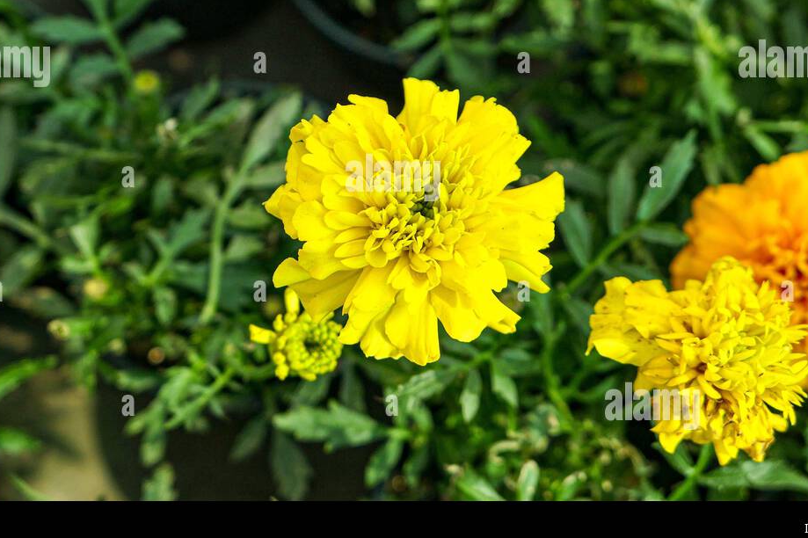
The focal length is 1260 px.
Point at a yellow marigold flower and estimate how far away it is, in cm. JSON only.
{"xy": [412, 220], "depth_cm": 24.3}
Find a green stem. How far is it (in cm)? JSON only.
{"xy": [218, 248], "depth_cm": 30.9}
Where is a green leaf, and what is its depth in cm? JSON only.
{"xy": [767, 479], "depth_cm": 28.0}
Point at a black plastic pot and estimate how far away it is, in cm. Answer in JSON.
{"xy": [323, 18], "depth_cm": 41.3}
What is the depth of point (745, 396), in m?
0.242
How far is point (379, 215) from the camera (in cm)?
24.1
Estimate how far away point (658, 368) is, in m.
0.247
